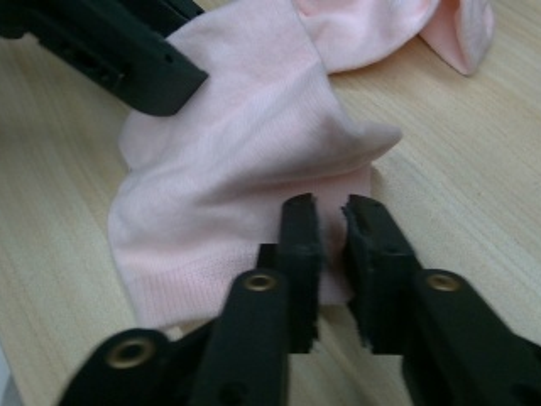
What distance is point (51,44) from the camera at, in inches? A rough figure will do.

4 inches

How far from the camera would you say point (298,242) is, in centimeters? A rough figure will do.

7 centimeters

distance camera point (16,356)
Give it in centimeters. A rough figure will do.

12 centimeters

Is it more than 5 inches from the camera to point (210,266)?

Nope

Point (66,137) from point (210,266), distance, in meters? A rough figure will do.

0.10 meters

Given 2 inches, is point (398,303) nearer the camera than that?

Nope

